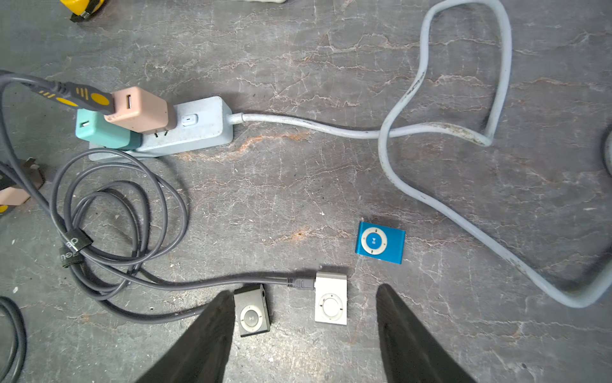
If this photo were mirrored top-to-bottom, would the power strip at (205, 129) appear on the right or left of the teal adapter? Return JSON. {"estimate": "right"}
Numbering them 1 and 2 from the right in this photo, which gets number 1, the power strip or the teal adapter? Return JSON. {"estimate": "the power strip"}
